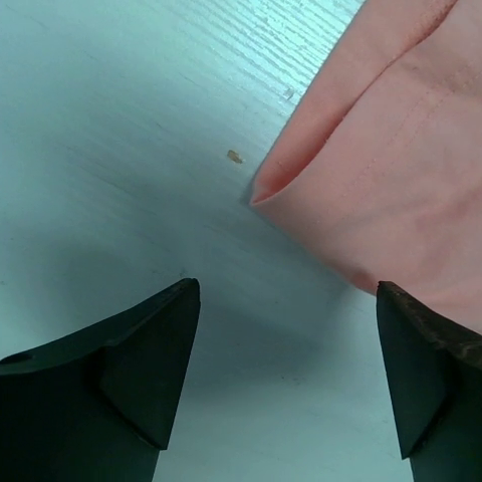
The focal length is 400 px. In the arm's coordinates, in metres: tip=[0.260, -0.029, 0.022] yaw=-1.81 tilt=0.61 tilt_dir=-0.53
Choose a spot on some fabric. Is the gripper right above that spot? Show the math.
Fabric: pixel (449, 163)
Where the gripper would land: (280, 275)
Error right in the picture ≈ 0.068 m
Error up in the picture ≈ 0.044 m
Picture right, in the arm's axes = (cos(yaw), sin(yaw)) = (cos(-1.81), sin(-1.81)) = (-0.237, -0.972)
Picture up, in the arm's axes = (-sin(yaw), cos(yaw)) = (0.972, -0.237)
Move = error right · picture right + error up · picture up = 0.068 · (-0.237, -0.972) + 0.044 · (0.972, -0.237) = (0.027, -0.077) m
Goal = tip + move = (0.260, -0.029) + (0.027, -0.077) = (0.287, -0.106) m
Length of the move = √(0.027² + (-0.077)²) = 0.082 m
Lined up (within 0.02 m)? 0.082 ≥ 0.02, so no
